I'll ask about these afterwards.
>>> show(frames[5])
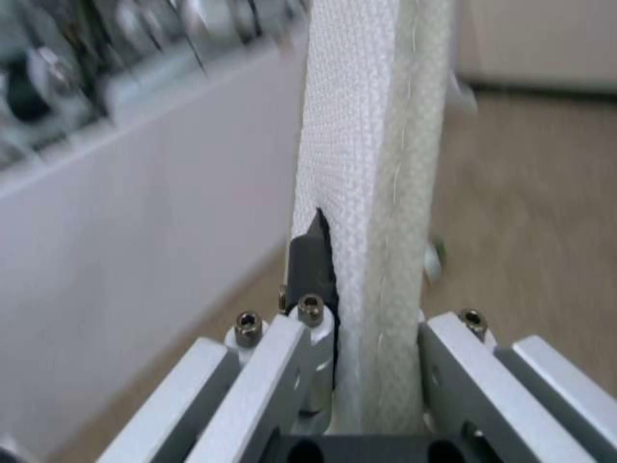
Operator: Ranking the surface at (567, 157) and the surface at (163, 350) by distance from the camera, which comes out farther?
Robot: surface at (567, 157)
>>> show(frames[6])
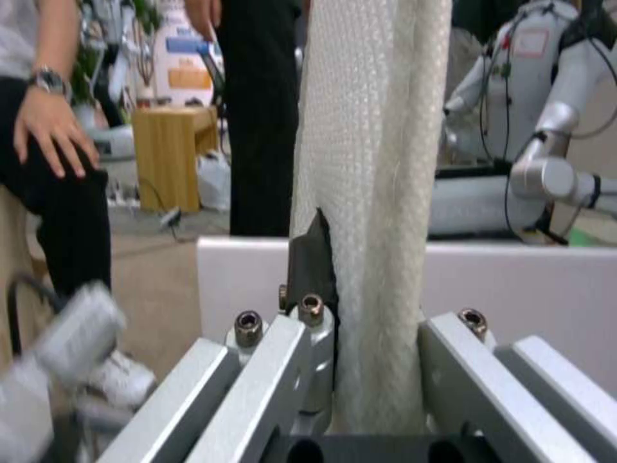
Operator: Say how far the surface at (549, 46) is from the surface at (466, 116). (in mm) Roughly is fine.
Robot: 349
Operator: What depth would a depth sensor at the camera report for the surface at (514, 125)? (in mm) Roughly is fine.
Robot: 1065
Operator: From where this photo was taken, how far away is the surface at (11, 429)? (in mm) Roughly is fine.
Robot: 155
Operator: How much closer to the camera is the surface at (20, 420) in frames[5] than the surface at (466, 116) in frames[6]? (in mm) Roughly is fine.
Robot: 705
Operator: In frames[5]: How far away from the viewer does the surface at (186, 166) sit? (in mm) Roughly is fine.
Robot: 673
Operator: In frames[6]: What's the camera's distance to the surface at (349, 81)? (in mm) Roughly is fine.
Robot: 122
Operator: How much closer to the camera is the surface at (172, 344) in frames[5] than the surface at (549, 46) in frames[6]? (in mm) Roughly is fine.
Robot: 205
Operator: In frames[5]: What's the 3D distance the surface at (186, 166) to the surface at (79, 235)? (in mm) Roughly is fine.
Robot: 217
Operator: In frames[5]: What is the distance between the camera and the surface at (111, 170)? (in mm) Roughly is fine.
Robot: 583
